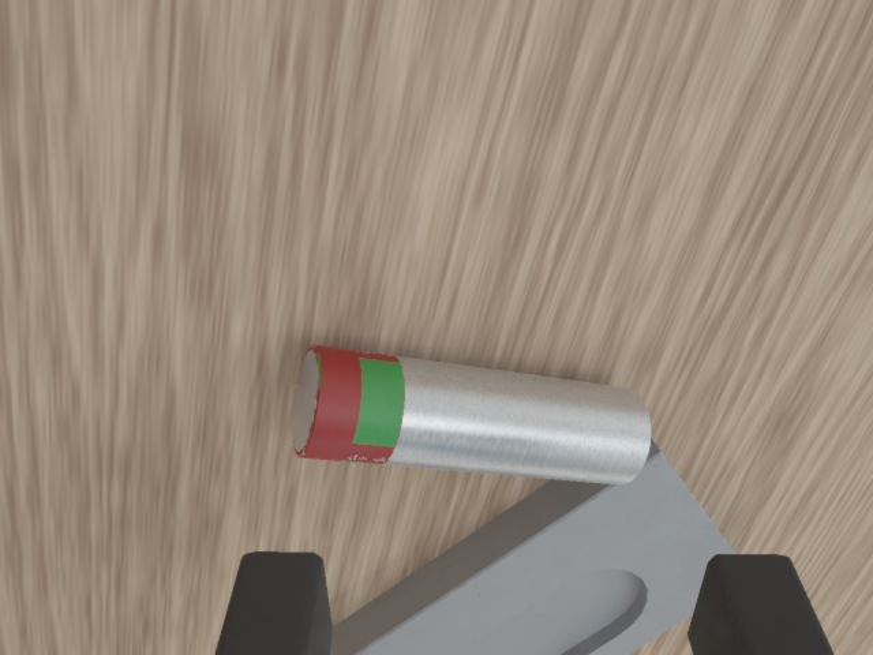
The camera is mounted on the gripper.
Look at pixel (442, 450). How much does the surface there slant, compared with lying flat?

Roughly 3°

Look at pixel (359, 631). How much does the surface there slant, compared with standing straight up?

Roughly 0°

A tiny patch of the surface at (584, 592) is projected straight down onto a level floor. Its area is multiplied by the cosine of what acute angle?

Roughly 0°

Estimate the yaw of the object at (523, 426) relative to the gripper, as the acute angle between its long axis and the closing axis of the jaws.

Roughly 18°

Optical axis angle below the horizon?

Roughly 55°

